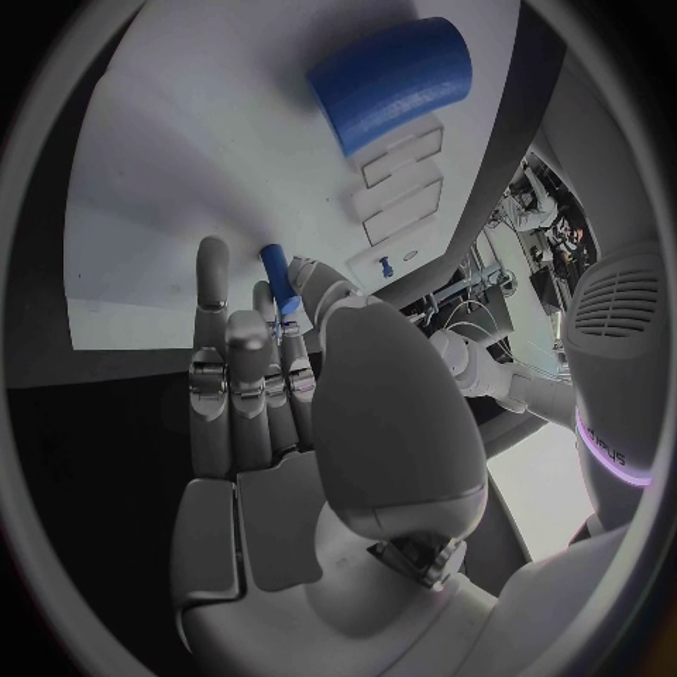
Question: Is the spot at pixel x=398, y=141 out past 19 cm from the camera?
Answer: no

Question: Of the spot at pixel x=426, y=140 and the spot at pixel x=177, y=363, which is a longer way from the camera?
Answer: the spot at pixel x=177, y=363

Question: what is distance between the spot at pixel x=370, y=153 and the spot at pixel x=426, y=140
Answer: approximately 3.6 cm

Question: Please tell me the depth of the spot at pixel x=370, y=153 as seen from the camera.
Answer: approximately 8.6 cm

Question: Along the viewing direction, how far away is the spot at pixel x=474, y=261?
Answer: approximately 141.8 cm

